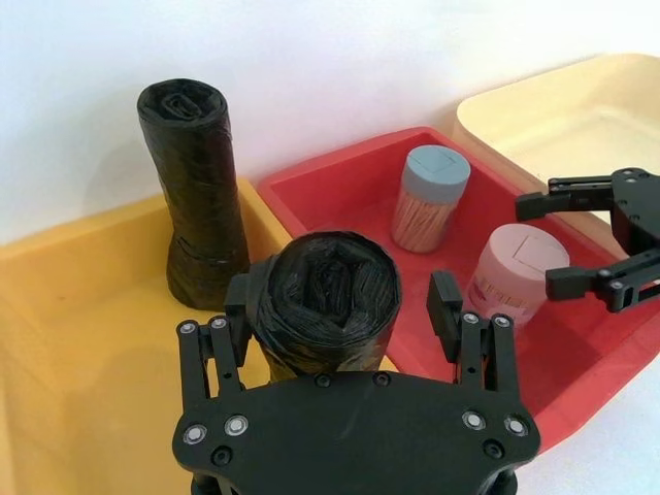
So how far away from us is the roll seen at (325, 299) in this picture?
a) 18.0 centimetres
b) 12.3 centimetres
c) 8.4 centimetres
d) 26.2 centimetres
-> b) 12.3 centimetres
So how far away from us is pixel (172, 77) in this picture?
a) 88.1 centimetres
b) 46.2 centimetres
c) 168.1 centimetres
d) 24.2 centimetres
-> d) 24.2 centimetres
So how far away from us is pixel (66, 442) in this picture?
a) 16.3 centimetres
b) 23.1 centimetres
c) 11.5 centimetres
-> b) 23.1 centimetres
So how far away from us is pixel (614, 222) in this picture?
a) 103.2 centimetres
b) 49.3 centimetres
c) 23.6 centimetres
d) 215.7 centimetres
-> c) 23.6 centimetres
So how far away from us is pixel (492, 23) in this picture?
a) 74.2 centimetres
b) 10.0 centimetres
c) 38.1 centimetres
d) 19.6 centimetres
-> c) 38.1 centimetres
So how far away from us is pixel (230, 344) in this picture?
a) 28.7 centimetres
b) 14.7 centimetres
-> b) 14.7 centimetres
